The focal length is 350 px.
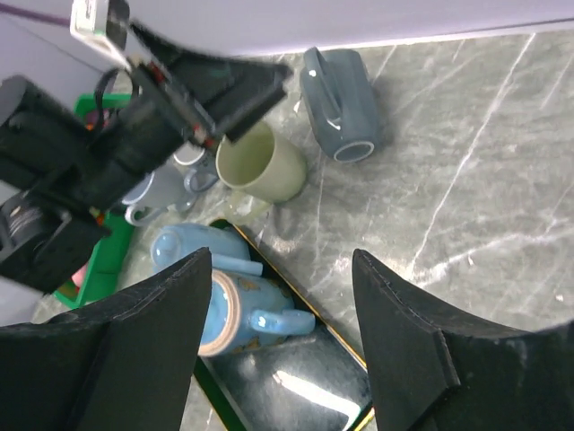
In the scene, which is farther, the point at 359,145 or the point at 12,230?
the point at 359,145

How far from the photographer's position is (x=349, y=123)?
37.7 cm

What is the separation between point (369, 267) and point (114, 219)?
559 millimetres

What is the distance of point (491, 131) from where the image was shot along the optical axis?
37.0 cm

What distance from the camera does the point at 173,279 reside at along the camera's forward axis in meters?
0.104

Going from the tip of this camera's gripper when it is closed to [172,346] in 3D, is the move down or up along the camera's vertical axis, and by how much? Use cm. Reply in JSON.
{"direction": "down", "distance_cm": 2.0}

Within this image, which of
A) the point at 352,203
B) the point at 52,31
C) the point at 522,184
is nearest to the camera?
the point at 522,184

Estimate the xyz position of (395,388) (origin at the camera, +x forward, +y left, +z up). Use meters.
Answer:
(0.083, -0.024, -0.041)

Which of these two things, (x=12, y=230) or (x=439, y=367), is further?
(x=12, y=230)

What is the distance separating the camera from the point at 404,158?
0.410 metres

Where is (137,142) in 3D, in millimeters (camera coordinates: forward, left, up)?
(285, 127, 58)

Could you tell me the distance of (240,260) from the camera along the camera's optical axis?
0.416 meters

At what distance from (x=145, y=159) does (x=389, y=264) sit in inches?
10.59

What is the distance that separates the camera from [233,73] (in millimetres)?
270

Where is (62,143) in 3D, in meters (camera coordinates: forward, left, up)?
(0.254, 0.169, 0.051)

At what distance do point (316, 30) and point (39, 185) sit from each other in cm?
39.5

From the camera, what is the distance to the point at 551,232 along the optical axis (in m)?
0.324

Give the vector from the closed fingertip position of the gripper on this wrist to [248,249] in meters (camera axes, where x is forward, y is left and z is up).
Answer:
(0.329, 0.055, -0.030)

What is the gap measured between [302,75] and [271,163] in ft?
0.361

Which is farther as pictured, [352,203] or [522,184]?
[352,203]

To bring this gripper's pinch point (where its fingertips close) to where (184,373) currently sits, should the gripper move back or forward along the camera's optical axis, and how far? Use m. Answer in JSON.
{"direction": "back", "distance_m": 0.038}

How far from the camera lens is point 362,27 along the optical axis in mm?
459

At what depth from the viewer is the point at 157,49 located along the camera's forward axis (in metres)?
0.254

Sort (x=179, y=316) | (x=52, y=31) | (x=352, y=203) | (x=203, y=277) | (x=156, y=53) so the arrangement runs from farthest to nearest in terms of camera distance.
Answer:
(x=52, y=31) > (x=352, y=203) > (x=156, y=53) > (x=203, y=277) > (x=179, y=316)

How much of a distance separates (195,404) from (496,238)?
0.423m

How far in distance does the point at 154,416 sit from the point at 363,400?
0.330m

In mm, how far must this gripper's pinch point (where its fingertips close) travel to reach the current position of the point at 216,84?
174
